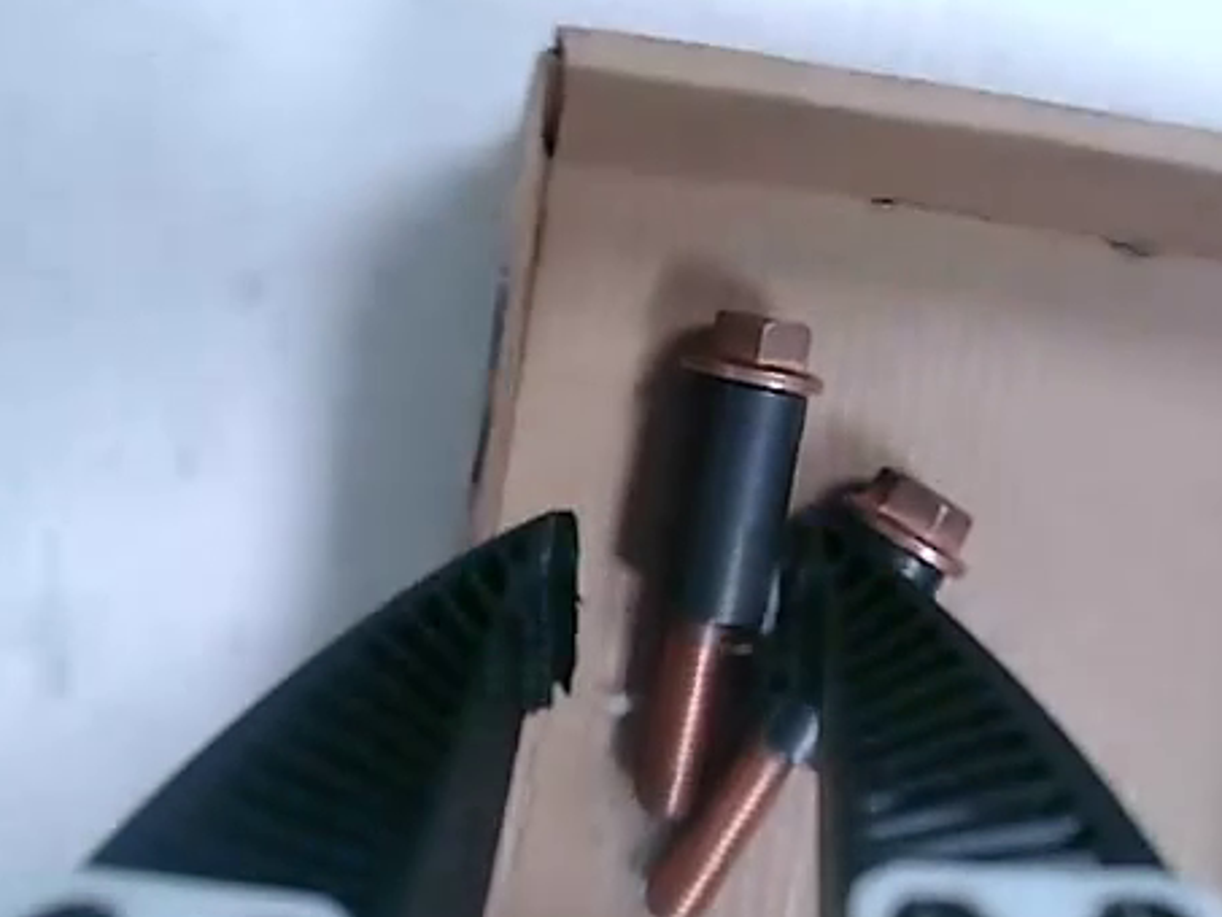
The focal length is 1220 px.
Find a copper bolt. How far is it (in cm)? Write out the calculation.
Pixel: (894, 503)
Edges: (864, 485), (961, 548)
Size in pixels = √((961 − 864)² + (548 − 485)²) = 116 px
Actual size ≈ 1.7 cm
Distance = focal length × actual size / size in pixels = 1220 × 1.7 / 116 = 17.9 cm
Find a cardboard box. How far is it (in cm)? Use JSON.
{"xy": [1193, 360], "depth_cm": 18.8}
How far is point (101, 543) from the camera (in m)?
0.176
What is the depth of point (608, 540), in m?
0.182
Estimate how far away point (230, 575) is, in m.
0.177
